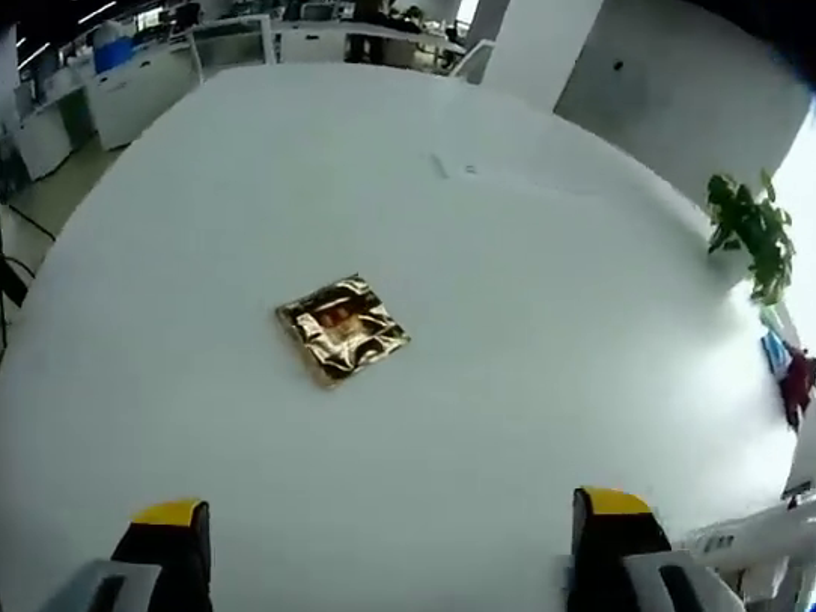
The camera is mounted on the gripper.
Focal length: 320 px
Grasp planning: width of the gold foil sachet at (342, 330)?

About 62 mm.

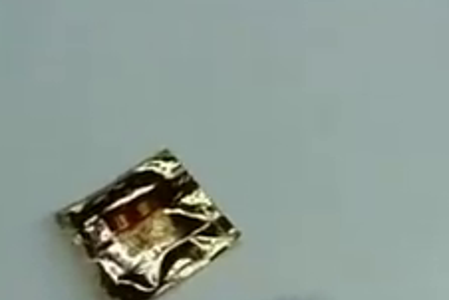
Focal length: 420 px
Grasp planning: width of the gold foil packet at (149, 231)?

About 59 mm.

